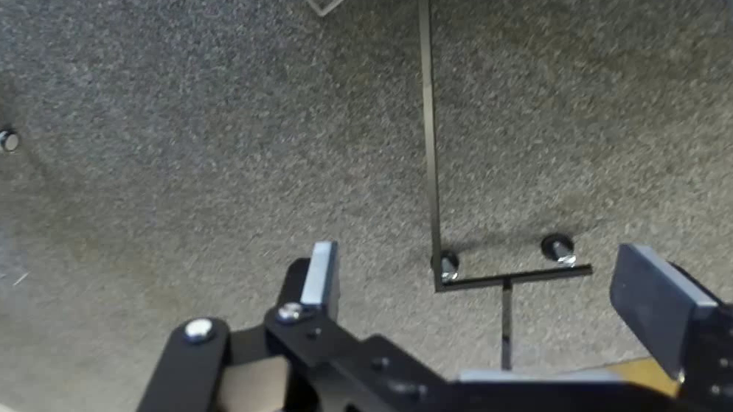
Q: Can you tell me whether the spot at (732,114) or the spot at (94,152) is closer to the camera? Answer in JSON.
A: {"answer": "spot at (732,114)"}
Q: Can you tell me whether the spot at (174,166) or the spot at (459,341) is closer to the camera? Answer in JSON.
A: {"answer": "spot at (174,166)"}
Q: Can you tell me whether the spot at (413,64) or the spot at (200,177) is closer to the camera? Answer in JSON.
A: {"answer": "spot at (413,64)"}
